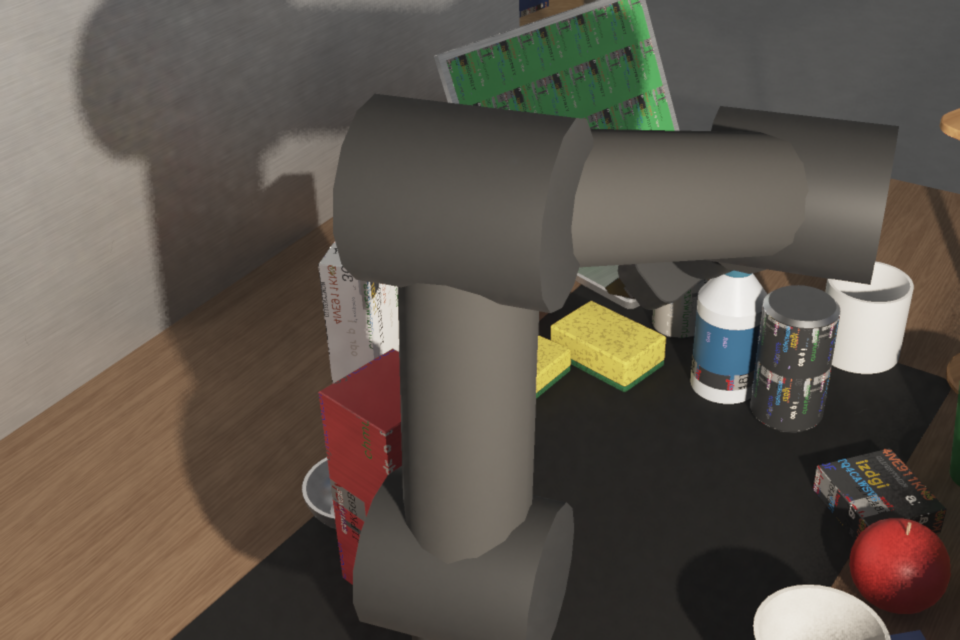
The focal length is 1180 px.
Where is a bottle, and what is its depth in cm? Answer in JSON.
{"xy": [727, 337], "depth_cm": 107.1}
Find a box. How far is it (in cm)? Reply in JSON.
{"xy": [876, 492], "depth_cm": 96.4}
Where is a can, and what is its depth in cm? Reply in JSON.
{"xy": [794, 358], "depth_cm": 102.4}
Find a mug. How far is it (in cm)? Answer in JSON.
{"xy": [871, 322], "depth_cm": 111.2}
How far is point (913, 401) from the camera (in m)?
1.106
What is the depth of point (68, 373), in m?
1.146
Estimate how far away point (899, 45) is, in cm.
426.7
